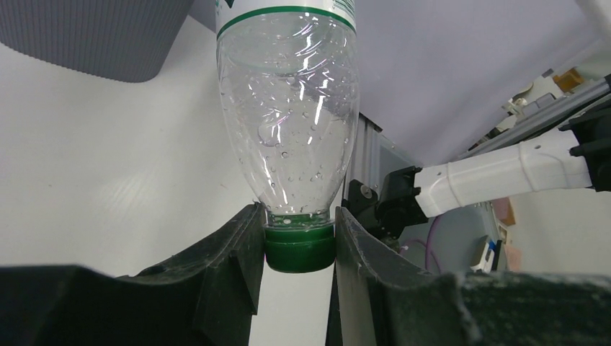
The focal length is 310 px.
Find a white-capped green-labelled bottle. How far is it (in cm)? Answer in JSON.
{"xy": [287, 40], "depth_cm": 12.0}
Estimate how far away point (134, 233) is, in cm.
35.3
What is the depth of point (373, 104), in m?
0.740
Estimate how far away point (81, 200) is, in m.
0.338
